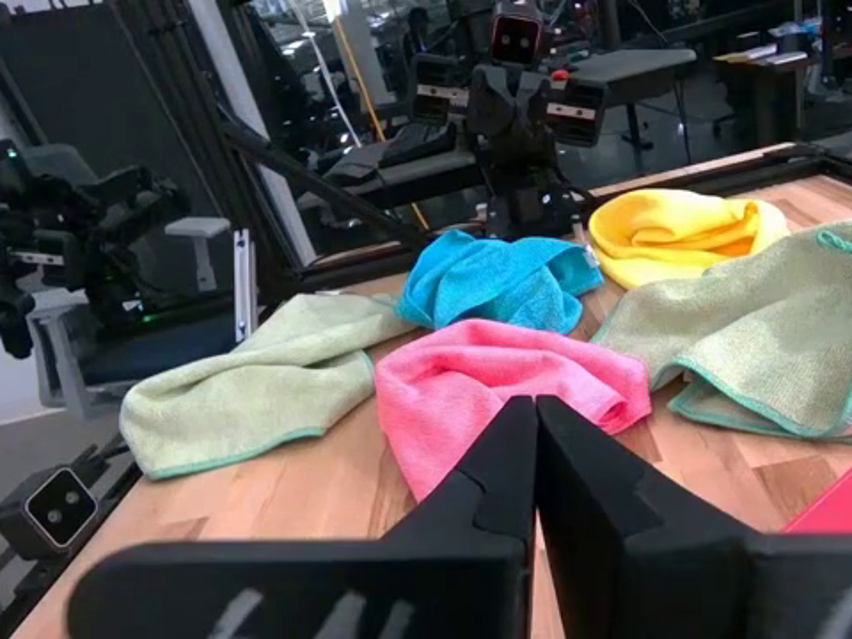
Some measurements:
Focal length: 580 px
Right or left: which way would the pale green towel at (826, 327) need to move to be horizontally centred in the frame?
left
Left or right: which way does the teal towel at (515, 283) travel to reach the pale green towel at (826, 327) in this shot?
right
